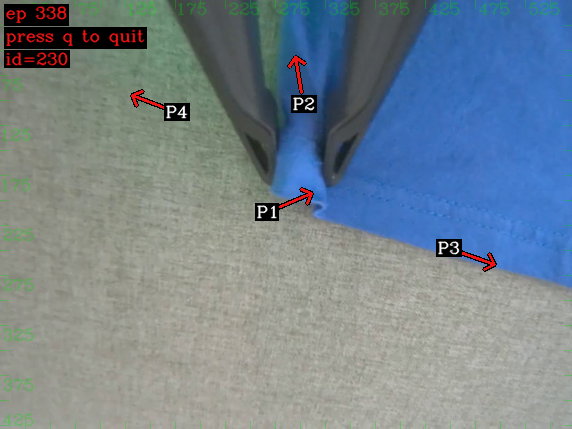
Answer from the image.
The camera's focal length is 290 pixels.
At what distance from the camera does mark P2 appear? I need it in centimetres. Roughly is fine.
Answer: About 8 cm.
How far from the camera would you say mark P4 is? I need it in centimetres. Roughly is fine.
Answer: That's 10 cm.
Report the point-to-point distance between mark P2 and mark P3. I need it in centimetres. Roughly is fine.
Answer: Roughly 9 cm.
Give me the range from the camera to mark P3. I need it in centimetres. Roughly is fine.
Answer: It's roughly 10 cm from the lens.
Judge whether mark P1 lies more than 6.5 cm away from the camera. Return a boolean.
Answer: True
